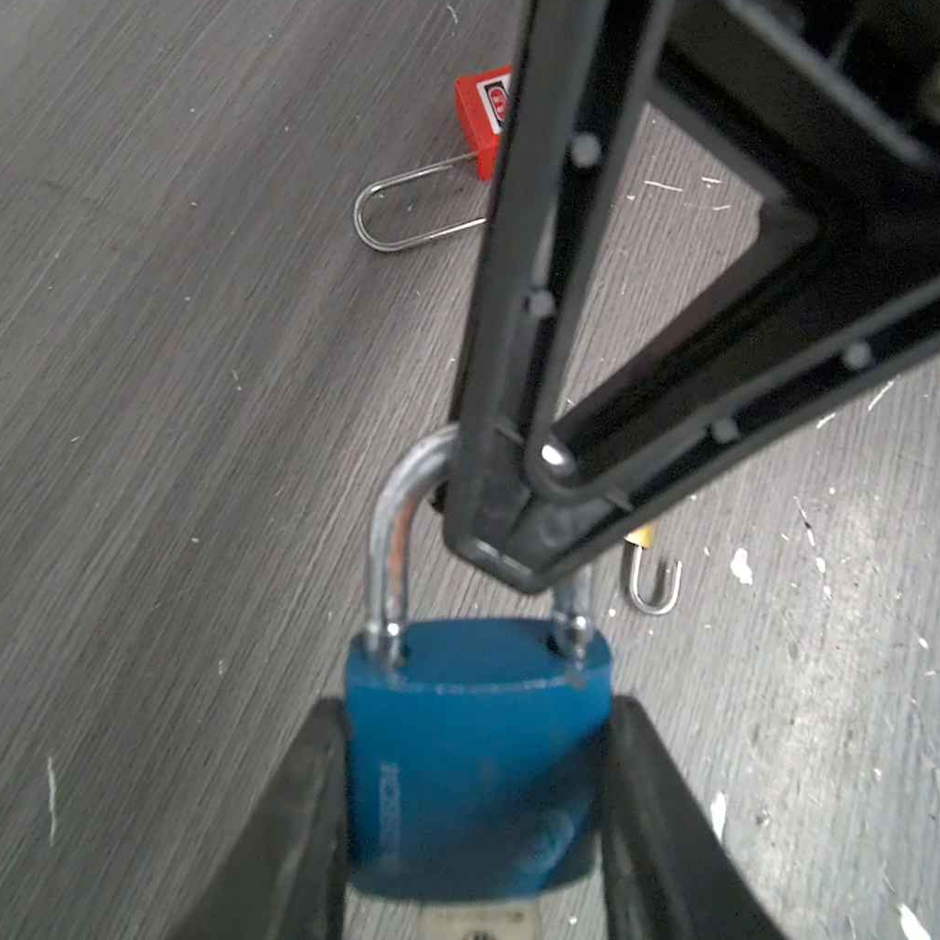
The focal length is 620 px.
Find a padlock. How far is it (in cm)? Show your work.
Position in the image: (480, 702)
Edges: (346, 663), (612, 663)
Span in pixels = 612 - 346 = 266 px
Real span ~ 3.7 cm
Depth = focal length * real span / span in pixels = 620 * 3.7 / 266 = 8.6 cm
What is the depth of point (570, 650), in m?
0.086
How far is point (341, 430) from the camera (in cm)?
24.1
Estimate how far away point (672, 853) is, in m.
0.065
